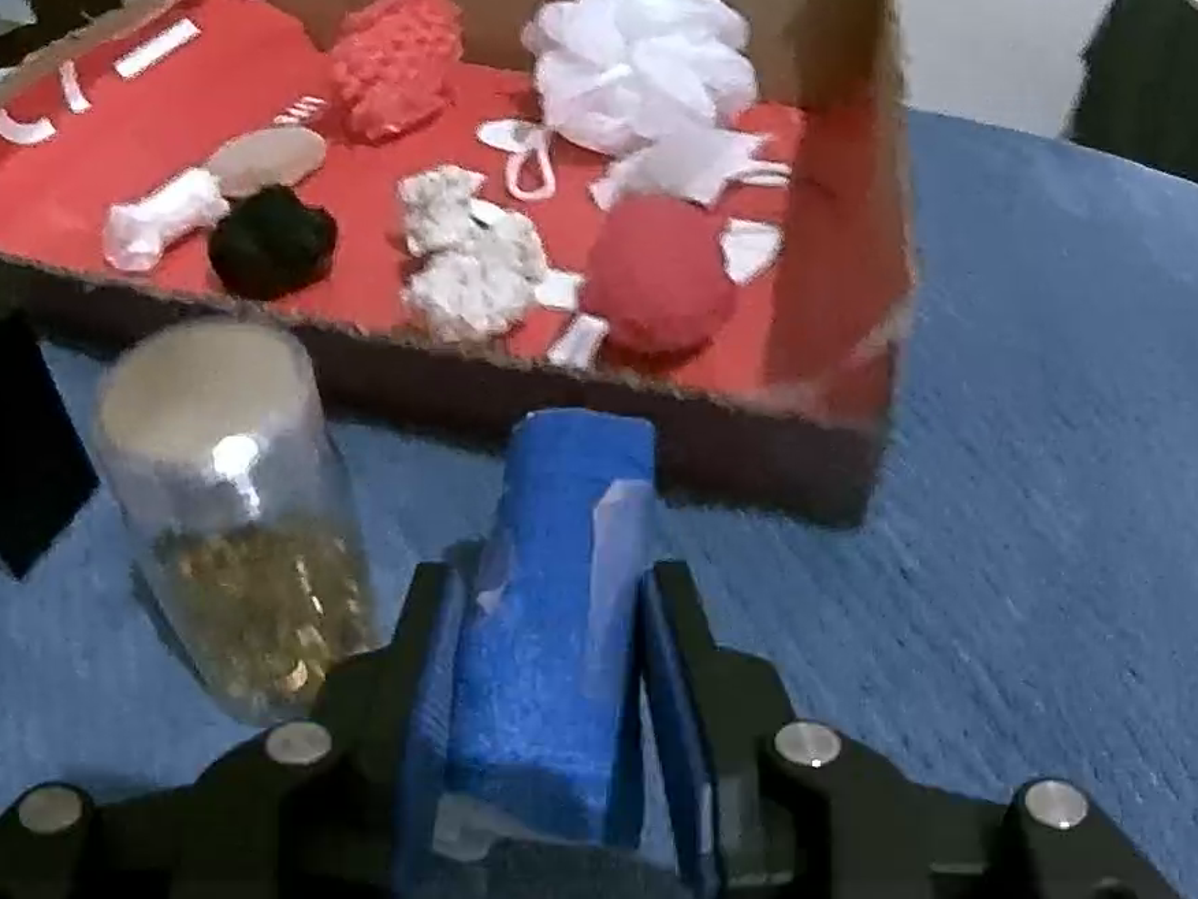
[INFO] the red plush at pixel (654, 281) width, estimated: 4 cm.
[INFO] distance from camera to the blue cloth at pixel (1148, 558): 18 cm.
